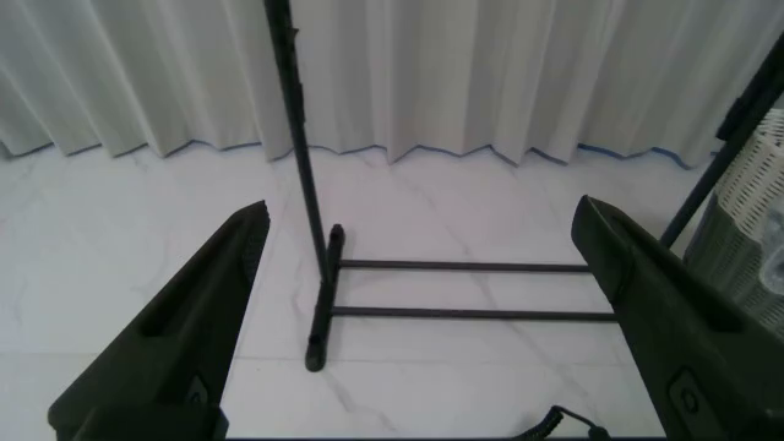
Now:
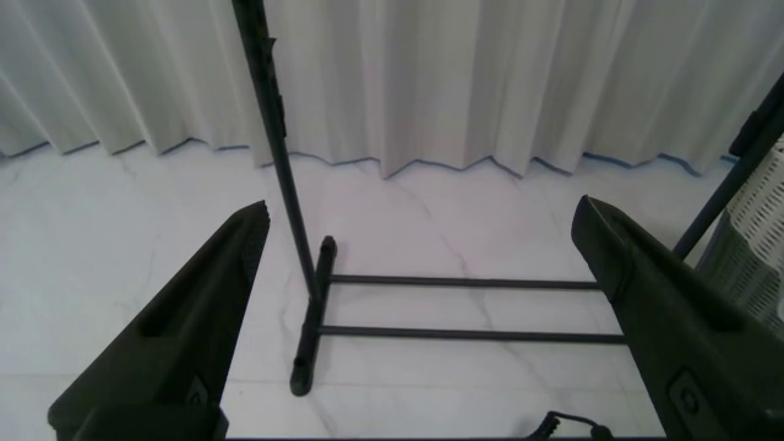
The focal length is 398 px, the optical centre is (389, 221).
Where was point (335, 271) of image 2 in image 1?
[344, 256]
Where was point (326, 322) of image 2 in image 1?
[337, 304]
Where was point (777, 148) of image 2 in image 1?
[759, 131]
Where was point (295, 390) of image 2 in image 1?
[310, 366]
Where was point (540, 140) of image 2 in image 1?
[536, 131]
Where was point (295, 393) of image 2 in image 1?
[310, 369]
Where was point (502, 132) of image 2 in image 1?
[501, 125]
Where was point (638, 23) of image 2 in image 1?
[631, 20]
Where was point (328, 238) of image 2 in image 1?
[337, 226]
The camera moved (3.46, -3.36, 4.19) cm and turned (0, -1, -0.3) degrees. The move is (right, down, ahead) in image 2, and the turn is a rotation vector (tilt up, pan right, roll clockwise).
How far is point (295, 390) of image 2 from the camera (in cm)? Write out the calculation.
Match in image 1: (310, 366)
Lens distortion: small
Without the rotation = (310, 366) rotated by (0, 1, 0.3) degrees = (316, 365)
Shift in y = 365 - 390 = -25 px
Pixels from centre = 365 - 221 = 144 px
Depth = (focal length * move down - pixels from centre * move ahead) / shift = (398 * (-3.36) - 144 * 4.19) / (-25) = (-1337.28 - 603.36) / (-25) = -1940.64 / (-25) = 77.6 cm
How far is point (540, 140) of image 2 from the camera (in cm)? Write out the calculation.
Match in image 1: (536, 131)
Lens distortion: small
Without the rotation = (536, 131) rotated by (0, 1, 0.3) degrees = (544, 131)
Shift in y = 131 - 140 = -9 px, too small to triangulate
Estimated depth ~ 129.1 cm
